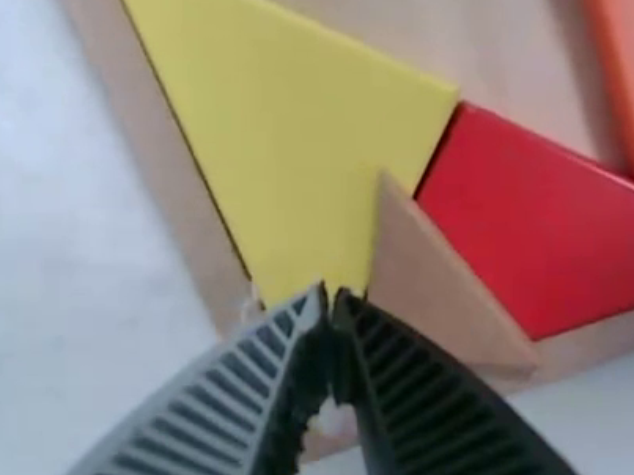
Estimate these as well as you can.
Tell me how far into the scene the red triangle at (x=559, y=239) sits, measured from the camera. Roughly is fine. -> about 13 cm
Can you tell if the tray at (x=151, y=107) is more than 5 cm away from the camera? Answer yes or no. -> yes
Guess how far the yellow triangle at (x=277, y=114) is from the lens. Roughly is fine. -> about 13 cm
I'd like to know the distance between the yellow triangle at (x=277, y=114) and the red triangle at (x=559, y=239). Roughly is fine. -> about 6 cm
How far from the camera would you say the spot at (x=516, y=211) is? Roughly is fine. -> about 13 cm
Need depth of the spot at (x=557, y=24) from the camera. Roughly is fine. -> about 13 cm
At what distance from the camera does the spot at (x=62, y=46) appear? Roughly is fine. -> about 13 cm
